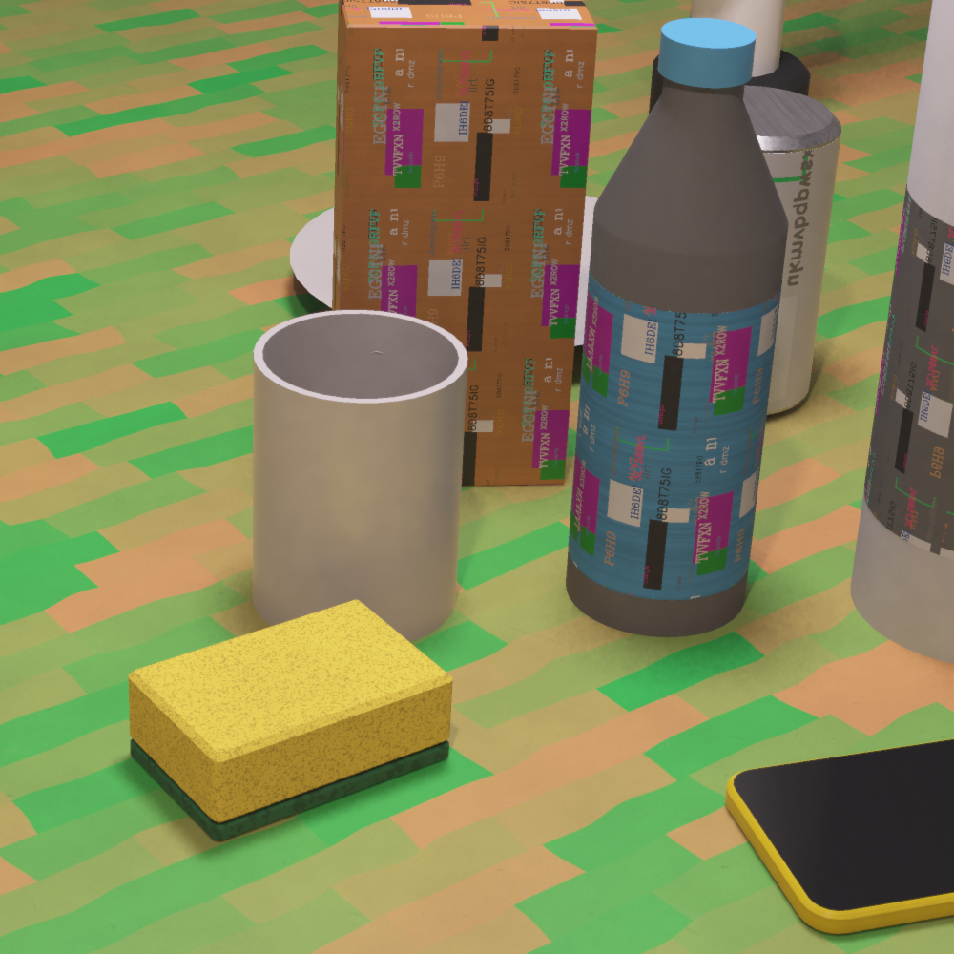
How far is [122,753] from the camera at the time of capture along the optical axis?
76.6 centimetres

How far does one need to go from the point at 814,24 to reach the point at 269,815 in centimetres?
85.3

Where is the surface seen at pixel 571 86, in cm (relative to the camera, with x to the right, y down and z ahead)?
(3.3, -13.7, 85.7)

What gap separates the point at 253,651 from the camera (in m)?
0.76

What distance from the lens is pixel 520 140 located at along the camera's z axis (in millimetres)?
864

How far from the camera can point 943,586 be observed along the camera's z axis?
82.4 cm

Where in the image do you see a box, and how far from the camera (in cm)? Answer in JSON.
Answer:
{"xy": [471, 201], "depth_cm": 87.3}

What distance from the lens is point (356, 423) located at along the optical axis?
784 mm

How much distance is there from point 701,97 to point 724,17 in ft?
1.61

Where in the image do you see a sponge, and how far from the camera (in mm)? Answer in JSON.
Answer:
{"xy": [288, 717], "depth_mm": 732}

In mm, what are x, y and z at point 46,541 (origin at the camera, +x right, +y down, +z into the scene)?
(-155, 23, 879)

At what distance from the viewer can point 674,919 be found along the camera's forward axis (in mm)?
706

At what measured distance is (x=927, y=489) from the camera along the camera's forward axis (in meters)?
0.81

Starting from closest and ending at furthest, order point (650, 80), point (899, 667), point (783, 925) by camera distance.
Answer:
point (783, 925) → point (899, 667) → point (650, 80)

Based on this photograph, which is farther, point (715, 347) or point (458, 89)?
point (458, 89)

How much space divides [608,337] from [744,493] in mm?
75

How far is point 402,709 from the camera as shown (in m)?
0.75

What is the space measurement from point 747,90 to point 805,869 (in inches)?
14.81

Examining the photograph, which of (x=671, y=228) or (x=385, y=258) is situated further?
(x=385, y=258)
